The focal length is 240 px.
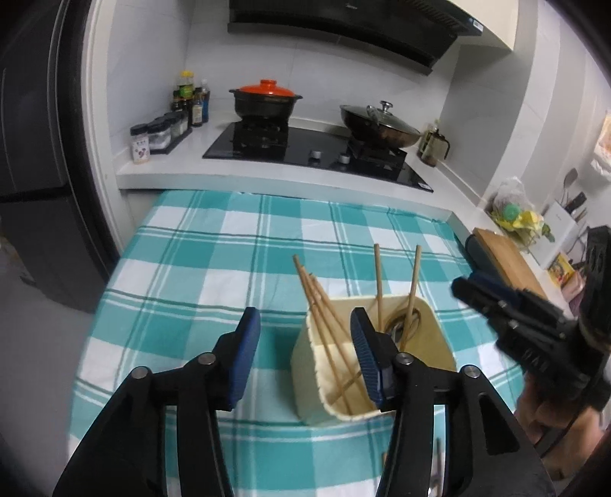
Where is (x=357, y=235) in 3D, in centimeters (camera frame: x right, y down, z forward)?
(12.5, -4.1, 53.7)

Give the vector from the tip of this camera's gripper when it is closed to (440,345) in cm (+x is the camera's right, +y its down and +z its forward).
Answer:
(16.1, 7.4, 9.8)

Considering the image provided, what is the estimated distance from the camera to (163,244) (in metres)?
0.408

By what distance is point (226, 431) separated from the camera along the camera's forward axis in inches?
8.48

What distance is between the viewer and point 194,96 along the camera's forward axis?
72.3 cm

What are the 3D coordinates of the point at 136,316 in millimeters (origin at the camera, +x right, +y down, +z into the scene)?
(-263, 99, 293)

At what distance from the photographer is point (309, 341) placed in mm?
207

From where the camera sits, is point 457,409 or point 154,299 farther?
point 154,299

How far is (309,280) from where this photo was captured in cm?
23.1

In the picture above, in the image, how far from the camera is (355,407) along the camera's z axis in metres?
0.262

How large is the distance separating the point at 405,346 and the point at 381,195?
0.441 m

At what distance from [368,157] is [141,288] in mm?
782

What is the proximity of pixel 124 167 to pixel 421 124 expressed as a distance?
1277 millimetres

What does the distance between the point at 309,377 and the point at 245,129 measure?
0.731 metres

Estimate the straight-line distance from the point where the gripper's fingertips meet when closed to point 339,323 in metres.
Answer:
0.123

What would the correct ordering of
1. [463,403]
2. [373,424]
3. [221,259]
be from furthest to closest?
[221,259] → [373,424] → [463,403]

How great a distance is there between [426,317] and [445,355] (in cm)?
5.6

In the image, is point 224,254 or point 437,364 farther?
point 224,254

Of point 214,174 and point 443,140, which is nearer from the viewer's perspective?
point 214,174

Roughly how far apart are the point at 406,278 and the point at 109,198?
770mm

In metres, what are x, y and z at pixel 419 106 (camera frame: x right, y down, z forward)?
(0.573, -0.724, 0.902)

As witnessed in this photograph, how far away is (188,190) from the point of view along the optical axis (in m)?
0.544

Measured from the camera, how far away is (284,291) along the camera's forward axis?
1.277 ft

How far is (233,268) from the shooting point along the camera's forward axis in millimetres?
402

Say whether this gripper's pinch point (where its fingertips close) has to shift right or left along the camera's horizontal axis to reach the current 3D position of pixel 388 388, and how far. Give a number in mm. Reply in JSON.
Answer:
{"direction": "right", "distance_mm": 31}

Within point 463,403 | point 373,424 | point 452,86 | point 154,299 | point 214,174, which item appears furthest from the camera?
point 452,86

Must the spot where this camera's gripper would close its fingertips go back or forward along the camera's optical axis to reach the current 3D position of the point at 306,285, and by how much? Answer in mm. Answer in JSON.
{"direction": "forward", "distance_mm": 101}
